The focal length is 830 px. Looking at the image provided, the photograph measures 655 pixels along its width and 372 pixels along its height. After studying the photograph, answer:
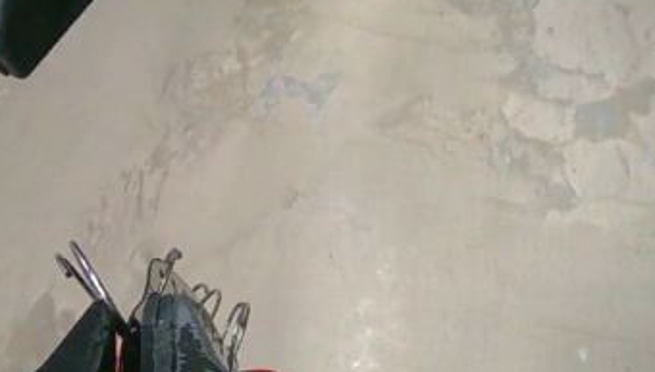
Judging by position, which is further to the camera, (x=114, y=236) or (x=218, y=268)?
(x=114, y=236)

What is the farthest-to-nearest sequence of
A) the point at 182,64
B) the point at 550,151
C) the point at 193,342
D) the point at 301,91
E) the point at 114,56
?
the point at 114,56 → the point at 182,64 → the point at 301,91 → the point at 550,151 → the point at 193,342

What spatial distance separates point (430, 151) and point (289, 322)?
0.403 ft

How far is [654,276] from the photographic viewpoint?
0.395 meters

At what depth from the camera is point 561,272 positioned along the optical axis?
1.350 ft

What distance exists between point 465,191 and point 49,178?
321 mm

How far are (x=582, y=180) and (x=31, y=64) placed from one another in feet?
1.060

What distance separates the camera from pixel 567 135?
0.446 m

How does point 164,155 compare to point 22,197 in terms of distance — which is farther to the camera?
point 22,197

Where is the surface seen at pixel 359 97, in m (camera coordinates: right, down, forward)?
(0.017, -0.054, 0.516)

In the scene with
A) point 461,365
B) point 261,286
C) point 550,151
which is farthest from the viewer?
point 261,286

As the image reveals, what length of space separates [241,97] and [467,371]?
9.71 inches

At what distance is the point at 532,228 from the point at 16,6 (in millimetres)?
320

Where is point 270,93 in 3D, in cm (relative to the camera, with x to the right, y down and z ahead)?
(-3.9, -6.1, 55.0)

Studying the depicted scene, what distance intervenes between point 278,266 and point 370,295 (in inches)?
2.39

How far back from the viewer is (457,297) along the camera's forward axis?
0.426m

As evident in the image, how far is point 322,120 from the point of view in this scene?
1.706 feet

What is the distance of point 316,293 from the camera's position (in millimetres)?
459

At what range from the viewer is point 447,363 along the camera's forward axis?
41.1 centimetres

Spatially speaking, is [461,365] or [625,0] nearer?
[461,365]

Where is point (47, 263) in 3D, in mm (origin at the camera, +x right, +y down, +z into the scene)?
(-198, 55, 562)

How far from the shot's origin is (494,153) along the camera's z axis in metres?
0.458

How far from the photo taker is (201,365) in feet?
0.349
